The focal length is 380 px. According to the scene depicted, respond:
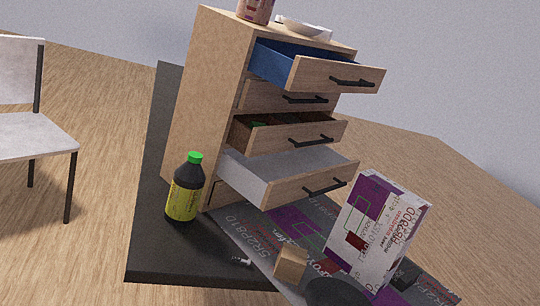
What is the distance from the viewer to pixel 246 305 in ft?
6.12

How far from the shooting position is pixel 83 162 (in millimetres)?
2538

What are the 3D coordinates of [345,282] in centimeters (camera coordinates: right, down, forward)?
(15.7, 26.8, 78.6)

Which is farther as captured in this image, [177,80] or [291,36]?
[177,80]

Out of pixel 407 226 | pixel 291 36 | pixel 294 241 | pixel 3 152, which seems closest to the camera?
pixel 407 226

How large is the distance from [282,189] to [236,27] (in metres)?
0.34

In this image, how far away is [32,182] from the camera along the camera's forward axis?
2.13m

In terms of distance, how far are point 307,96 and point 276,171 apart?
0.668 feet

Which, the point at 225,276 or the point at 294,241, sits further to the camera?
the point at 294,241

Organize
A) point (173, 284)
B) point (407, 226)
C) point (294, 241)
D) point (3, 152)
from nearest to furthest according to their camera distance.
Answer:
point (173, 284) < point (407, 226) < point (294, 241) < point (3, 152)

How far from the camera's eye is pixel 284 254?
746mm

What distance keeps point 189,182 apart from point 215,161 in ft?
0.28

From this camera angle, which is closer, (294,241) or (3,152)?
(294,241)

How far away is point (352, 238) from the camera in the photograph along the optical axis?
0.83 meters

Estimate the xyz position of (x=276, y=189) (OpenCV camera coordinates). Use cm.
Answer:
(1.2, 7.3, 76.9)

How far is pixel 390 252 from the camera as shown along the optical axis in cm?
77.1

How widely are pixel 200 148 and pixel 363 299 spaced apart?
0.47 metres

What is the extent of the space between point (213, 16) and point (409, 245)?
62.8 cm

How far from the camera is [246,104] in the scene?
0.79 metres

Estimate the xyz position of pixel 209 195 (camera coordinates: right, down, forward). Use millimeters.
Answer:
(-138, 97, 867)

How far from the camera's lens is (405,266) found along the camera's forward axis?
89.1cm

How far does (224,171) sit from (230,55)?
0.25 metres

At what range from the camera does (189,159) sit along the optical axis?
0.77 m
